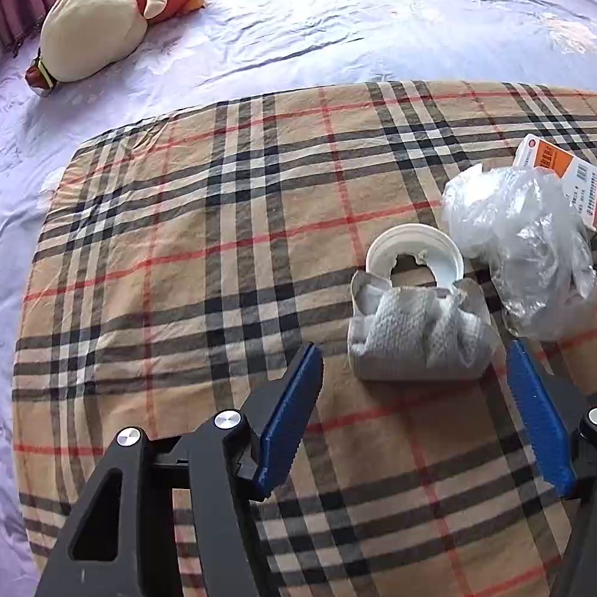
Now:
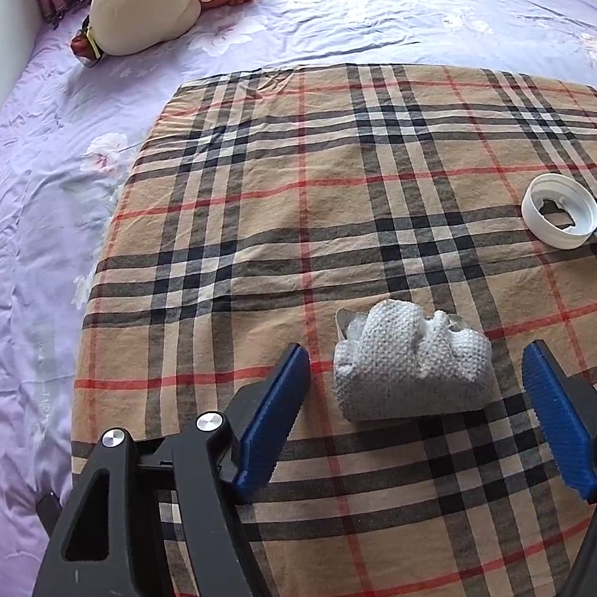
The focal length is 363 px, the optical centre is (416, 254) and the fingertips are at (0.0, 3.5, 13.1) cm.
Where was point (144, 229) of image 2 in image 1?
[43, 311]
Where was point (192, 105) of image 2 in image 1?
[82, 171]
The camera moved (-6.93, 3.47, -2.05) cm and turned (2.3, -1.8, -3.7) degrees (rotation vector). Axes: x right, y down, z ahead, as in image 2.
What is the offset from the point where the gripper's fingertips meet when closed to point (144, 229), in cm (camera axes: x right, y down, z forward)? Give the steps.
Match in image 1: (43, 311)
Lens distortion: too large to triangulate
Estimated depth ≈ 13.9 cm
Right of the camera ≈ -13.1 cm
Down from the camera ≈ -1.2 cm
Offset = (right, down, depth) - fingertips = (-13.1, -1.2, 13.9) - (0.0, 3.5, 13.1) = (-13.1, -4.7, 0.8) cm
Between the fingers? no
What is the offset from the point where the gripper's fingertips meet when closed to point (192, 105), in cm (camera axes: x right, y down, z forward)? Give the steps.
Match in image 1: (82, 171)
Lens distortion: too large to triangulate
Estimated depth ≈ 19.2 cm
Right of the camera ≈ -14.8 cm
Down from the camera ≈ -9.8 cm
Offset = (right, down, depth) - fingertips = (-14.8, -9.8, 19.2) - (0.0, 3.5, 13.1) = (-14.8, -13.3, 6.1) cm
Between the fingers? no
